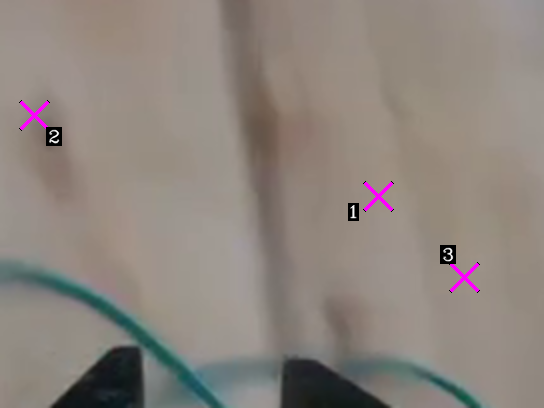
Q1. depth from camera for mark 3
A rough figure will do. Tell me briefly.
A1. Mark 3 is at a depth of 227 mm.

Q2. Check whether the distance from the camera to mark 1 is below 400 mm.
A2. yes

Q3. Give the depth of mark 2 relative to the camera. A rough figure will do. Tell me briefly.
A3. The image puts mark 2 at a depth of 201 mm.

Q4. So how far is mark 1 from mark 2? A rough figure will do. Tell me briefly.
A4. The distance separating mark 1 and mark 2 is roughly 93 mm.

